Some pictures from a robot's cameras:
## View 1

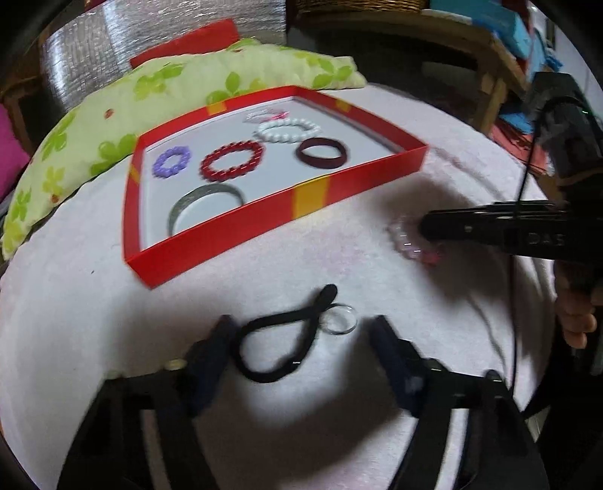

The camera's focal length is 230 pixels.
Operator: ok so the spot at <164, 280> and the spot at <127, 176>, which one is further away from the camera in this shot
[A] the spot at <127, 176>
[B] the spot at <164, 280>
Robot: [A] the spot at <127, 176>
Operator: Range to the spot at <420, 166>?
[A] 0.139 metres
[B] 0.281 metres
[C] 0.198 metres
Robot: [C] 0.198 metres
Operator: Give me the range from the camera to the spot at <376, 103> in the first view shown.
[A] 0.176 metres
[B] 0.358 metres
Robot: [B] 0.358 metres
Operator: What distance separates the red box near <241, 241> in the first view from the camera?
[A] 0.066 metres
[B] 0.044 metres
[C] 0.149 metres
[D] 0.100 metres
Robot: [C] 0.149 metres
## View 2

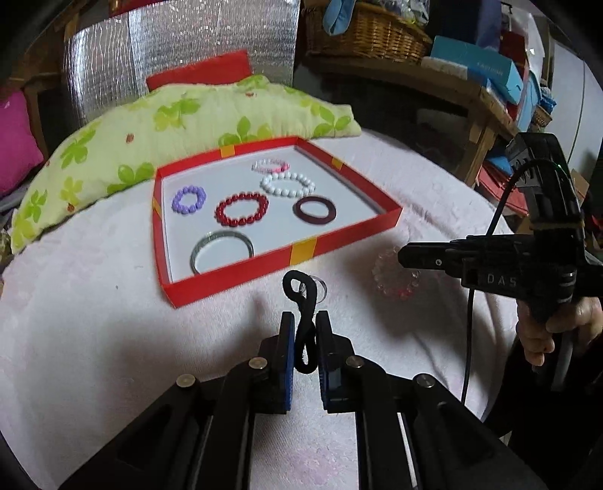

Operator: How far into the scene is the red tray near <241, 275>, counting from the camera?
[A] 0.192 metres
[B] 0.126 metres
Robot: [A] 0.192 metres
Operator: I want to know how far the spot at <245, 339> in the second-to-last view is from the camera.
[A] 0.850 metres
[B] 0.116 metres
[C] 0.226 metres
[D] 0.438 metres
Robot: [B] 0.116 metres
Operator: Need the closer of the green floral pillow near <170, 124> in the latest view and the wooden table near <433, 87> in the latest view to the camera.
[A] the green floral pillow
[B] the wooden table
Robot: [A] the green floral pillow
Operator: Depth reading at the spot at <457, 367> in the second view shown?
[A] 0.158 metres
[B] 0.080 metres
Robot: [A] 0.158 metres
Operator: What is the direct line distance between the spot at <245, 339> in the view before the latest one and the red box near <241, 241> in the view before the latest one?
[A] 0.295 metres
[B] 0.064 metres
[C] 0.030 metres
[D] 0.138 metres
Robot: [B] 0.064 metres
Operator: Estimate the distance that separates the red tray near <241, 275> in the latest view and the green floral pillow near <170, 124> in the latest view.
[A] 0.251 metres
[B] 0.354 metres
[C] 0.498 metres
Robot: [B] 0.354 metres
